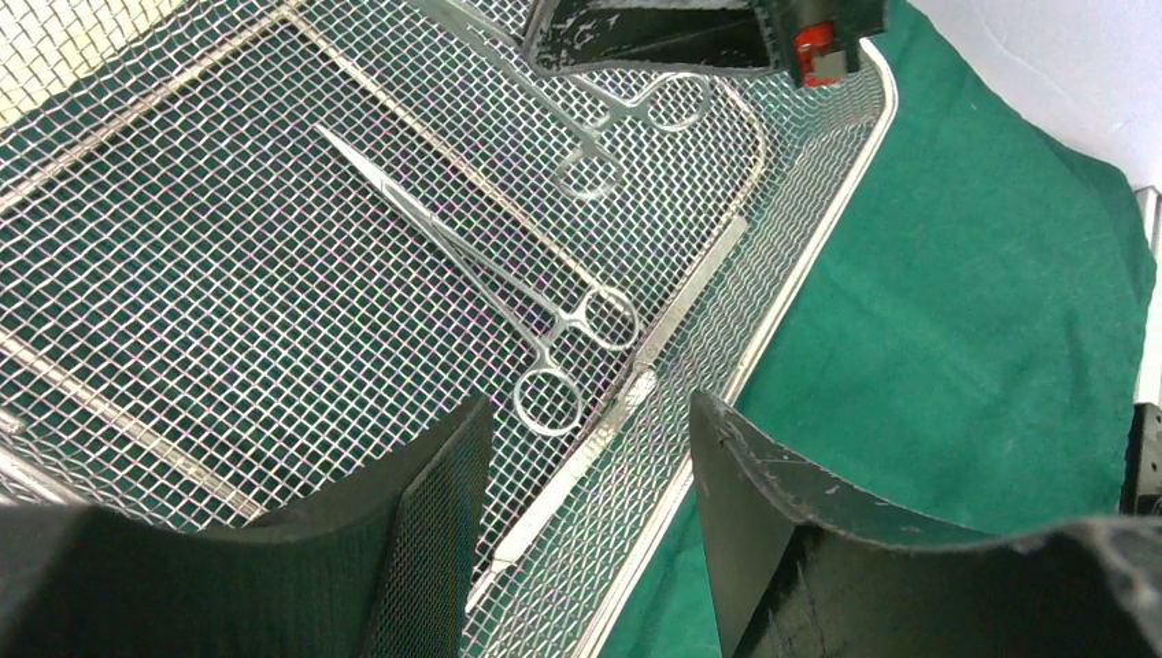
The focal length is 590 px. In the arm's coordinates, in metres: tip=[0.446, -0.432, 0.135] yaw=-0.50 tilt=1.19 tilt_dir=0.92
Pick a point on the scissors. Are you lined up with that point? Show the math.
Scissors: at (433, 229)
Where the gripper would land if lowered straight down: (496, 445)
Offset right in the image ≈ -0.034 m
Offset up in the image ≈ 0.089 m
Image right, in the arm's axes = (cos(yaw), sin(yaw)) = (cos(-0.50), sin(-0.50)) = (0.878, -0.479)
Image up, in the arm's axes = (-sin(yaw), cos(yaw)) = (0.479, 0.878)
Move = offset right * image right + offset up * image up = -0.034 * (0.878, -0.479) + 0.089 * (0.479, 0.878) = (0.013, 0.094) m
Goal = tip + move = (0.446, -0.432) + (0.013, 0.094) = (0.459, -0.338) m
Distance to move = sqrt(0.013^2 + 0.094^2) = 0.095 m
Lined up (within 0.02 m)? 0.095 >= 0.02, so no
